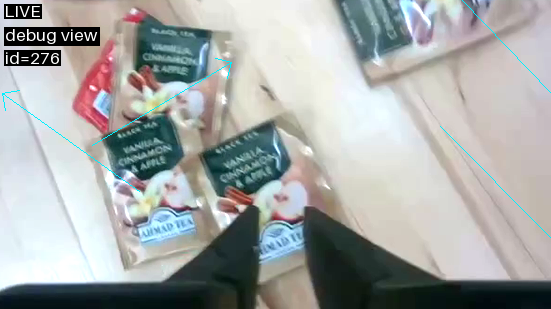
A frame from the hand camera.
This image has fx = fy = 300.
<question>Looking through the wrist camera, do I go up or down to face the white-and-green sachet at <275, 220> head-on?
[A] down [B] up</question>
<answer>[A] down</answer>
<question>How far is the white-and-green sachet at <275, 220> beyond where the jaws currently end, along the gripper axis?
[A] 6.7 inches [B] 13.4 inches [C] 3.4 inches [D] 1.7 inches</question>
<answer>[D] 1.7 inches</answer>
